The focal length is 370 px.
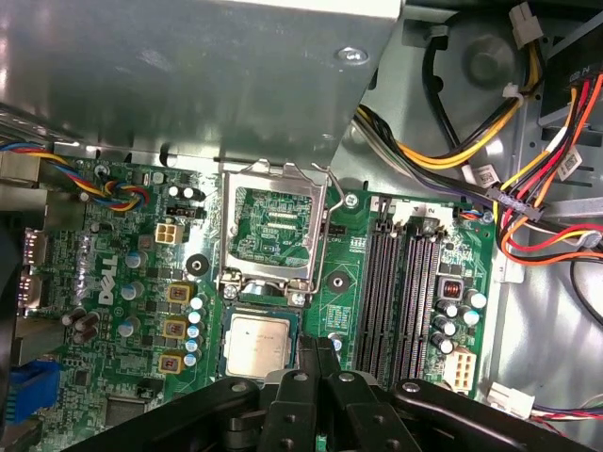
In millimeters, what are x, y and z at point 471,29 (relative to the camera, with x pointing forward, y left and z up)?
(208, -97, 115)

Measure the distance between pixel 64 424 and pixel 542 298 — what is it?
27.7cm

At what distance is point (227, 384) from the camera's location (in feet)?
0.35

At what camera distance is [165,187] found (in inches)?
7.84

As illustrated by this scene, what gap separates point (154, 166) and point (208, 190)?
0.103 feet

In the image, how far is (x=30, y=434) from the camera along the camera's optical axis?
7.60 inches

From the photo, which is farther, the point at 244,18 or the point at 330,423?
the point at 330,423

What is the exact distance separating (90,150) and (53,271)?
70 millimetres

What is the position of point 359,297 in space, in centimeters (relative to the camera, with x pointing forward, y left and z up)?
(20.1, -3.2, -3.4)

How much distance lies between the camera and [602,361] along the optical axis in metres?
0.21

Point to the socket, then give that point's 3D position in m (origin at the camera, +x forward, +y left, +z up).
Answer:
(260, 347), at (0.193, 0.020, -0.059)

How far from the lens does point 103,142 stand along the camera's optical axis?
193 millimetres

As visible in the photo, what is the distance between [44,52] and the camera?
85 millimetres

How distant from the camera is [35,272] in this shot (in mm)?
199

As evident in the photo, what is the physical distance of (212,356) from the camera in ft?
0.66

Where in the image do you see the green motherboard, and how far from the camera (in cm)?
(142,274), 20.0 cm

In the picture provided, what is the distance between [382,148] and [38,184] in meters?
0.17

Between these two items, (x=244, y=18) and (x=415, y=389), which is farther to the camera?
(x=415, y=389)

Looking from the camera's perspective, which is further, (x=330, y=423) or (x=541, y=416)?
(x=541, y=416)
